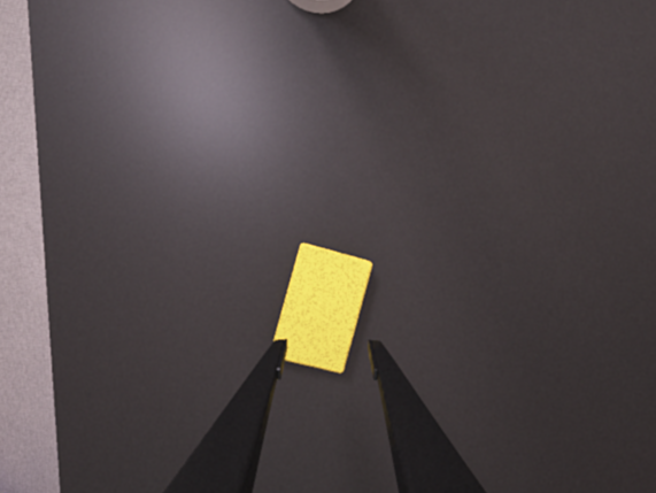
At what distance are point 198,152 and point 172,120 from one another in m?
0.038

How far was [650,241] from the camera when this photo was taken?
0.332 m

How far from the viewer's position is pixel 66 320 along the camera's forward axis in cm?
28.0

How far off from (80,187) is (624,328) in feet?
1.920

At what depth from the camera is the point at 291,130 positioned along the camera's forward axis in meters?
0.292

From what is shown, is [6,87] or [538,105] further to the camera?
[6,87]

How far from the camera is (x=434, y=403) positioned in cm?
31.5

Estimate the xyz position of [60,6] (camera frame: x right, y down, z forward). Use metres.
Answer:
(-0.248, -0.223, 0.269)

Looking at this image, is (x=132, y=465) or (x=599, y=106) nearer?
(x=132, y=465)

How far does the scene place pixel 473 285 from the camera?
314mm

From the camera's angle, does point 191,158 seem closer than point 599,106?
Yes

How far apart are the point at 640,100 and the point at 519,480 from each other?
0.444 m

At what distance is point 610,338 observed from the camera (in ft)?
1.086

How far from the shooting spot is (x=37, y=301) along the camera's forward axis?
1150 millimetres

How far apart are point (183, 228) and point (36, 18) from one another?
0.231m

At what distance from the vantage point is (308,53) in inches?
11.42

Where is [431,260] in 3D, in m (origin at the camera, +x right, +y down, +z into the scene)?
(0.108, 0.013, 0.309)

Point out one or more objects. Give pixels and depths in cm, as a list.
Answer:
- sponge (322, 307): 27.4 cm
